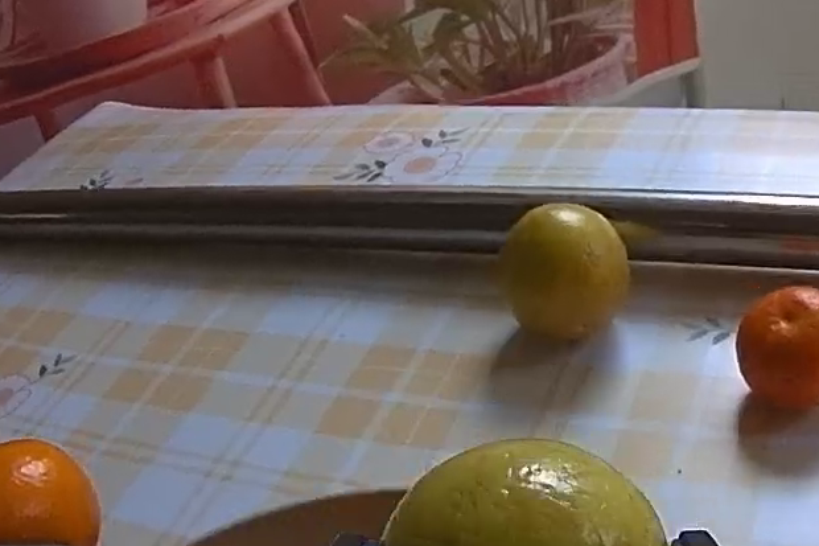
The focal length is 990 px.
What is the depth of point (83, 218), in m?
0.477
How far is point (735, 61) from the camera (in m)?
1.456
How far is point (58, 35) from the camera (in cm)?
89.4
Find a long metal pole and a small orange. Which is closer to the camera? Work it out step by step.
Long metal pole: at (770, 232), depth: about 35.6 cm
Small orange: at (793, 333), depth: about 29.6 cm
Comparison: 29.6 < 35.6
Closer: small orange
